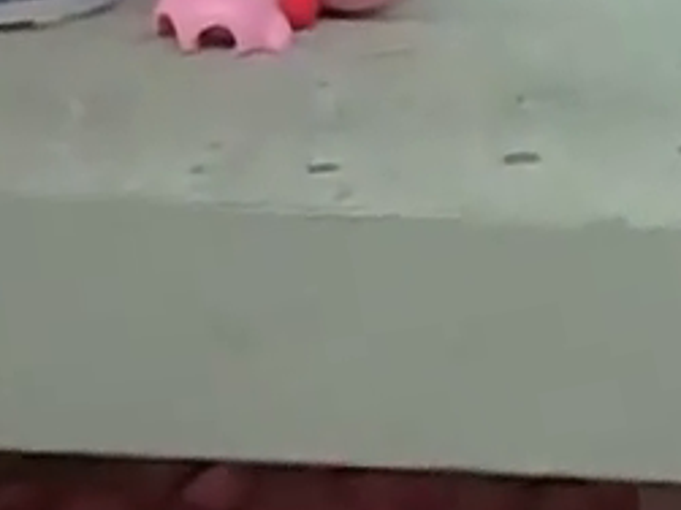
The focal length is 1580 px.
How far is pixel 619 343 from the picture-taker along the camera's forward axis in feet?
1.011

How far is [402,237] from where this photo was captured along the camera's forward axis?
0.977 feet

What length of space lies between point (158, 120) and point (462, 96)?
64 mm

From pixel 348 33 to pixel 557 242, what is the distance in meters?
0.090

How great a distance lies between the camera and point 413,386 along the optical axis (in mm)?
317

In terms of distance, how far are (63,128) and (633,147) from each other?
0.376 feet

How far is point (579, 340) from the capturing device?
1.008ft

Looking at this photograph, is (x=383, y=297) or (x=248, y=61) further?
(x=248, y=61)

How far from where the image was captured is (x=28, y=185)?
0.302m

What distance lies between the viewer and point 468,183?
0.304 metres

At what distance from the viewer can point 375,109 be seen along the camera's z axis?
328 millimetres

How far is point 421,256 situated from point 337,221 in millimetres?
17

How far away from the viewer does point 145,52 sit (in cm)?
34.7

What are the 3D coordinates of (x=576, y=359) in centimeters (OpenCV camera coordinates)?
(4.6, 2.0, 31.0)

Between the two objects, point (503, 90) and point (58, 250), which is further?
point (503, 90)

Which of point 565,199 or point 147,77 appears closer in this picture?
point 565,199

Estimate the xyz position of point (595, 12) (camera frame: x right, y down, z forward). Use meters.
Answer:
(0.060, -0.057, 0.372)

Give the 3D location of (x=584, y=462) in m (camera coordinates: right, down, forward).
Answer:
(0.049, 0.042, 0.322)

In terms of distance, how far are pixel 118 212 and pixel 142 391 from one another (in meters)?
0.041

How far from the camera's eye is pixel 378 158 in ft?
1.021

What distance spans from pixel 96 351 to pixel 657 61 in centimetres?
13.8
